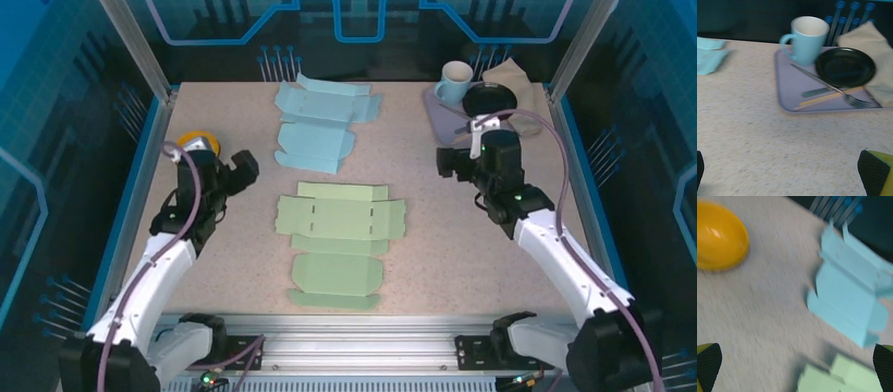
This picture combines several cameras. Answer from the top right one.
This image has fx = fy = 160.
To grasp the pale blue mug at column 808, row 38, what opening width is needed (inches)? 3.5 inches
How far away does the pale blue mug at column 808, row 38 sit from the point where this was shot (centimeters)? 35.4 centimeters
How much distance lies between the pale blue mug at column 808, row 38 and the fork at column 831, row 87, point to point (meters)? 0.129 meters
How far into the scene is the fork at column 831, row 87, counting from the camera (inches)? 15.5 inches
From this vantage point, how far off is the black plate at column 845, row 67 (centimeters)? 41.6 centimeters
